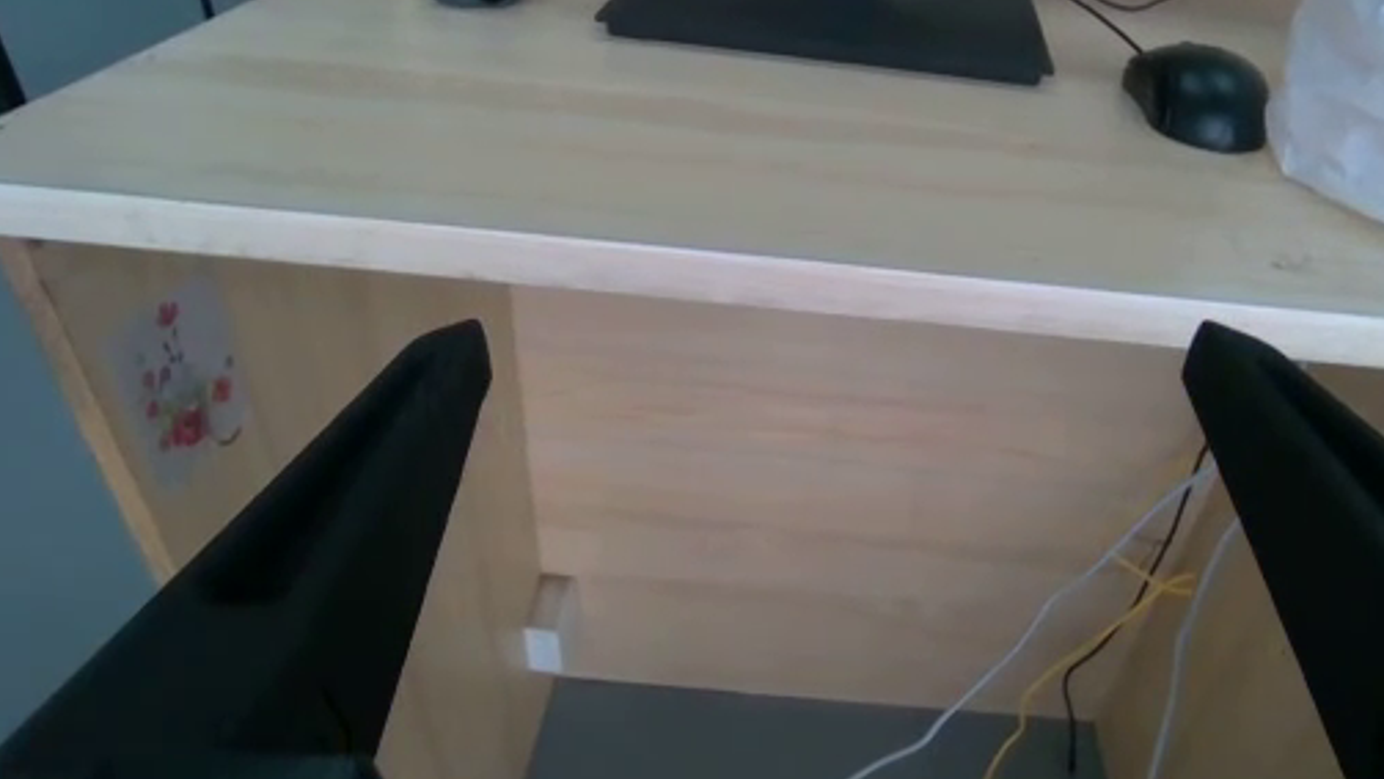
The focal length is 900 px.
Q1. If this photo were printed as a transparency, would the black mouse appear on the right or left when viewed face-down?
A1. left

Q2. What sign is the black mouse's horizontal offset from centre if rightward counts as positive, negative or positive?
A2. positive

